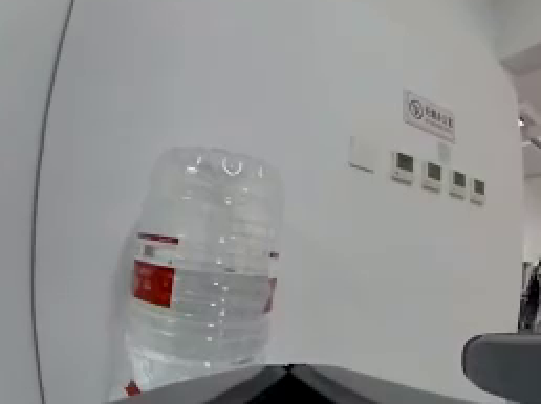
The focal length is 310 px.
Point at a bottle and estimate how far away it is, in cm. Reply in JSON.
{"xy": [204, 264], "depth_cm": 45.4}
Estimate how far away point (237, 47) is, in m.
0.765
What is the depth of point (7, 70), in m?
0.522
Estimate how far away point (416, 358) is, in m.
0.931
